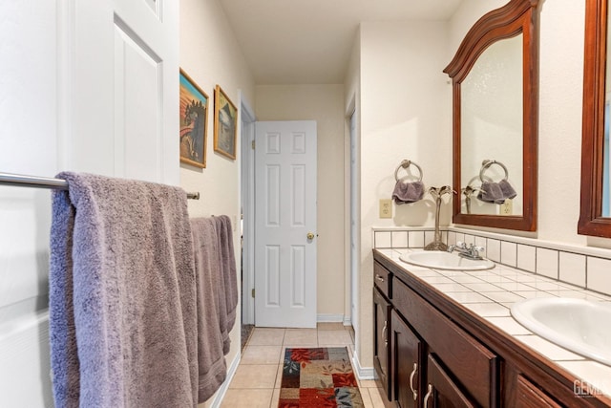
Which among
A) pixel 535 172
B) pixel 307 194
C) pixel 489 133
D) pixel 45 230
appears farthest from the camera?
pixel 307 194

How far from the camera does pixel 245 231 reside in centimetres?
304

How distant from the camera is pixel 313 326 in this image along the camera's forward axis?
298 cm

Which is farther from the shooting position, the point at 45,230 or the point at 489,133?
the point at 489,133

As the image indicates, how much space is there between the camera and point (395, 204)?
2064 mm

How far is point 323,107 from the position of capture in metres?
3.13

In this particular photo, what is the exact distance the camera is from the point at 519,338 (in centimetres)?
65

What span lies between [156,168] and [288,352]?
2180 mm

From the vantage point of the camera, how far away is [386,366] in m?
1.67

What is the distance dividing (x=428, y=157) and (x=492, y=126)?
0.50m

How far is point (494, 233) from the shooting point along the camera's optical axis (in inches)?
62.2

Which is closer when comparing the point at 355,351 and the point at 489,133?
the point at 489,133

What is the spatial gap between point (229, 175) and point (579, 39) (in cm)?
192

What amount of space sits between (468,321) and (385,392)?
3.96 ft

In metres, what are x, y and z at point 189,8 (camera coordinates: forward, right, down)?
(1.38, -0.54, -0.92)

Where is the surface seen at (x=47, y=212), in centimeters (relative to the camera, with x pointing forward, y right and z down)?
(45, -40, 1)

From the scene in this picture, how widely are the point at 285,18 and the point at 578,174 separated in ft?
6.22

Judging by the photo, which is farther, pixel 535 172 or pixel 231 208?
pixel 231 208

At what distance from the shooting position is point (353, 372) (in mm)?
2189

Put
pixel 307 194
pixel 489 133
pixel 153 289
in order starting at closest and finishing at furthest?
pixel 153 289
pixel 489 133
pixel 307 194

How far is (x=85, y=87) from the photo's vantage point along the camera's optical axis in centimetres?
53

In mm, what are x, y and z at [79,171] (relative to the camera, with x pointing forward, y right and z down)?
(517, -396, -57)

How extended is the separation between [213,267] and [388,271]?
96 centimetres
